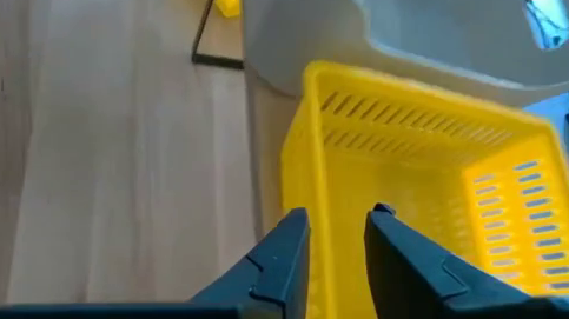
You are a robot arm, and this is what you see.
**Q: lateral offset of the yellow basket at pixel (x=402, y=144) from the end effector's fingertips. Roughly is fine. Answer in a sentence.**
The lateral shift required before the jaws line up with the yellow basket at pixel (x=402, y=144) is 4 cm right.

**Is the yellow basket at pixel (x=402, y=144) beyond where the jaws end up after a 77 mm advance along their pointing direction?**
yes

